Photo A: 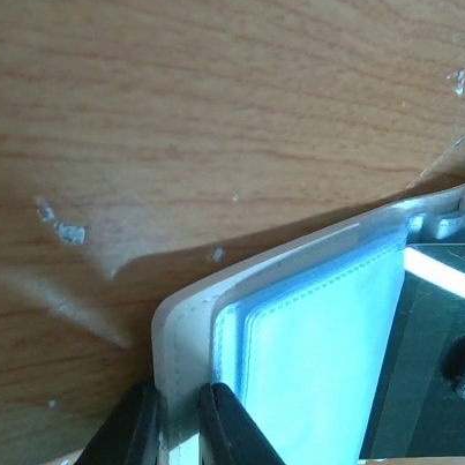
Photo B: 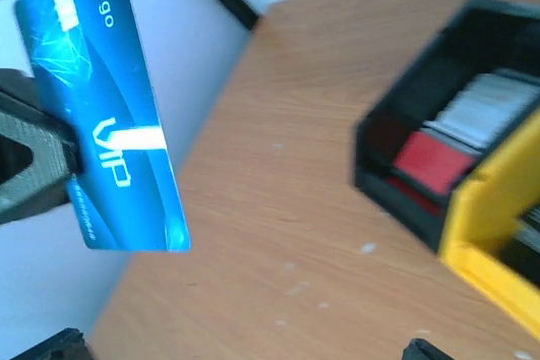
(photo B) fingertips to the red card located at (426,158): 31.7 cm
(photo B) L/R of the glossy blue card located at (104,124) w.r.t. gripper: left
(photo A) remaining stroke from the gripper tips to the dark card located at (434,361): 3.8 cm
